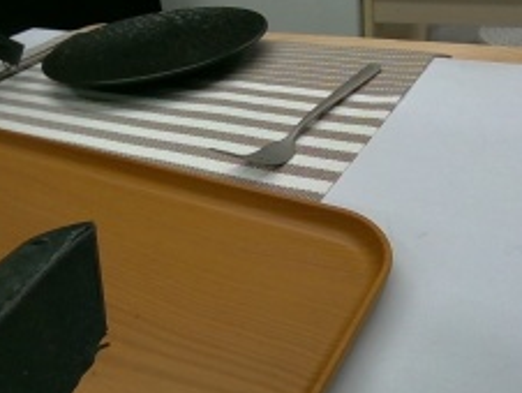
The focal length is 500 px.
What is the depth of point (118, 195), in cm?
28.4
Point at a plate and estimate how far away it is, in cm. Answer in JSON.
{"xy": [155, 47], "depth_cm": 49.3}
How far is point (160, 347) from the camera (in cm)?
19.1
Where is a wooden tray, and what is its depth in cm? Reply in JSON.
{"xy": [248, 269], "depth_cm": 22.2}
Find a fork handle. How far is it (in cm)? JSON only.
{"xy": [373, 68], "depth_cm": 39.6}
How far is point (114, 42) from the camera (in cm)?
50.0
